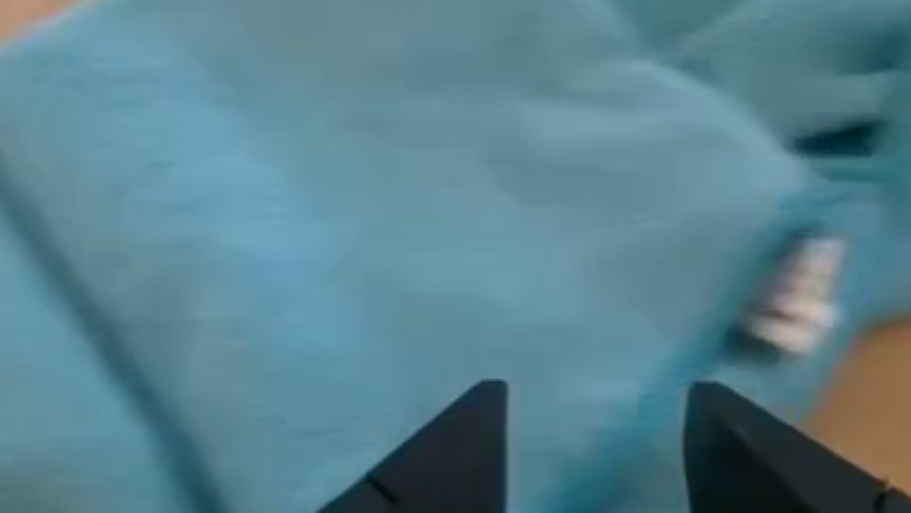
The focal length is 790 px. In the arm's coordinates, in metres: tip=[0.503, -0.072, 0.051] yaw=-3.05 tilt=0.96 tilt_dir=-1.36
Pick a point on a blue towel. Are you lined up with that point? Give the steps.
Blue towel: at (431, 147)
Going straight down, the gripper lands at: (617, 488)
Error right in the picture ≈ -0.031 m
Error up in the picture ≈ 0.066 m
Picture right, in the arm's axes = (cos(yaw), sin(yaw)) = (cos(-3.05), sin(-3.05)) = (-0.996, -0.091)
Picture up, in the arm's axes = (-sin(yaw), cos(yaw)) = (0.091, -0.996)
Move = error right × picture right + error up × picture up = -0.031 × (-0.996, -0.091) + 0.066 × (0.091, -0.996) = (0.037, -0.063) m
Target = tip + move = (0.503, -0.072) + (0.037, -0.063) = (0.540, -0.135) m
Distance to move = √(0.037² + (-0.063)²) = 0.073 m
Lined up (within 0.02 m)? 0.073 ≥ 0.02, so no
